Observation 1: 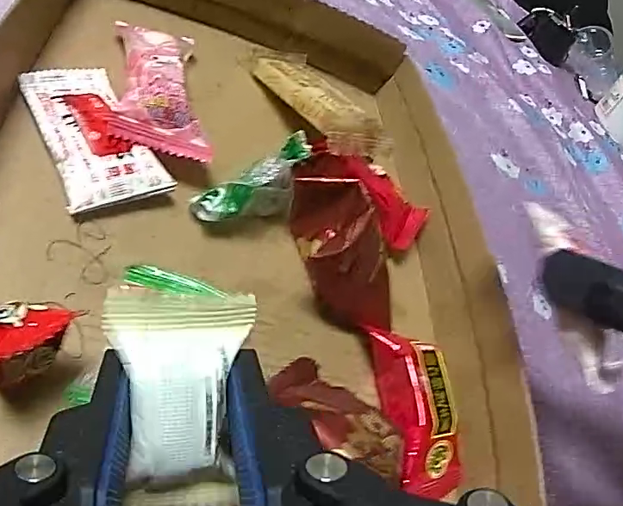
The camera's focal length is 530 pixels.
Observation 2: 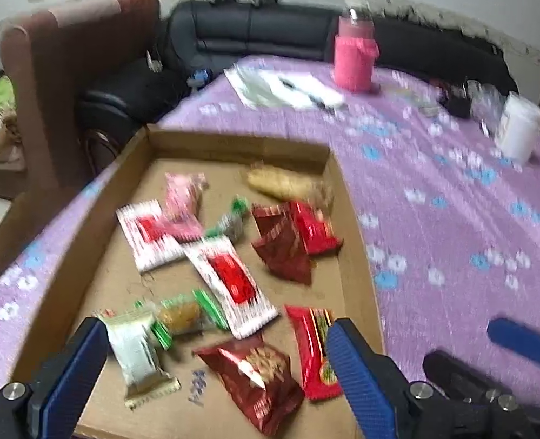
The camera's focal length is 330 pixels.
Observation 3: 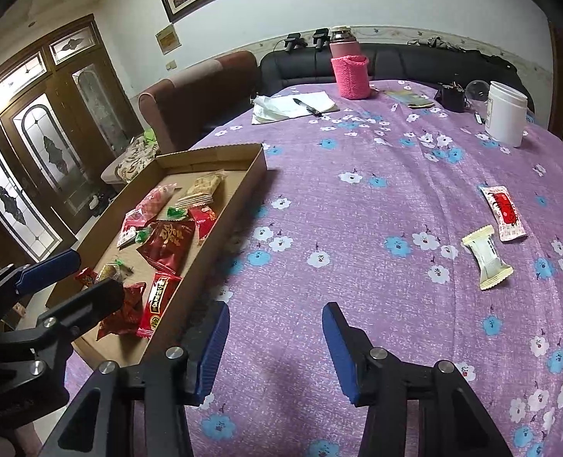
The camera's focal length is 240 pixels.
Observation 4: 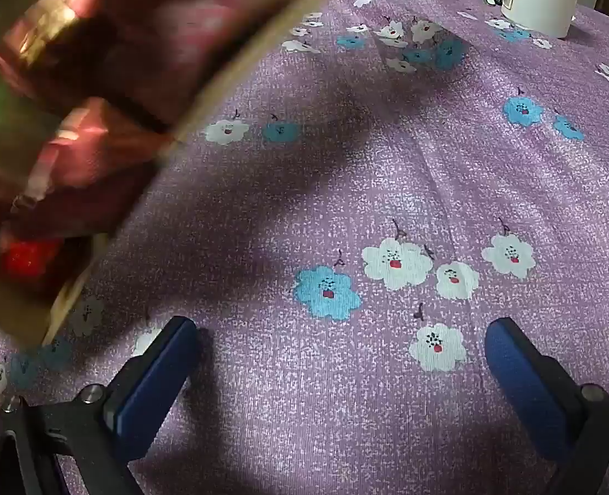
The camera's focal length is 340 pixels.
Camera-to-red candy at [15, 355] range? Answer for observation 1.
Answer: About 0.107 m
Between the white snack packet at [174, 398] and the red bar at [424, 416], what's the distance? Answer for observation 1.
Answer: About 0.097 m
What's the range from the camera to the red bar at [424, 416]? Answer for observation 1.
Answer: About 0.173 m
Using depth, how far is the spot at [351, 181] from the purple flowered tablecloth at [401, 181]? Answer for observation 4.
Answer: About 0.023 m
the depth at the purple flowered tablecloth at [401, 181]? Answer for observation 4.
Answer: About 0.148 m
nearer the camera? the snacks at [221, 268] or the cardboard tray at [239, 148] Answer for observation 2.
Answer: The snacks
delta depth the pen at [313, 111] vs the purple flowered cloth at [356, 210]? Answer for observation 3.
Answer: About 0.211 m
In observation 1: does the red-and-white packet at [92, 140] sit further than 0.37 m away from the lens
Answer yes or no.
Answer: No
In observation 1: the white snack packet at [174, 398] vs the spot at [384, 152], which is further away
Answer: The spot at [384, 152]
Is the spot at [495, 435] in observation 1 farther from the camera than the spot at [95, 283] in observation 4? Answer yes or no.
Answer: Yes
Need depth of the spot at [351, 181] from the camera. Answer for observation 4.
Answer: About 0.150 m
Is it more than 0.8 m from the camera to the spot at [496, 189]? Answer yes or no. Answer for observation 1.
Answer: No
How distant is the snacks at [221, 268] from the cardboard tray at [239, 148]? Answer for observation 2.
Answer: About 0.170 m
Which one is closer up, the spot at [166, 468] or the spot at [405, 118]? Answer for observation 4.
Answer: The spot at [166, 468]
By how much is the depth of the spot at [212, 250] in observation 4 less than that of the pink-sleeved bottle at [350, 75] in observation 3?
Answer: 0.296 m
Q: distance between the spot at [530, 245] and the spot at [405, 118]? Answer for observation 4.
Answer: About 0.095 m
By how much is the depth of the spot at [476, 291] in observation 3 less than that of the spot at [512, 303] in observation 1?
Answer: 0.137 m
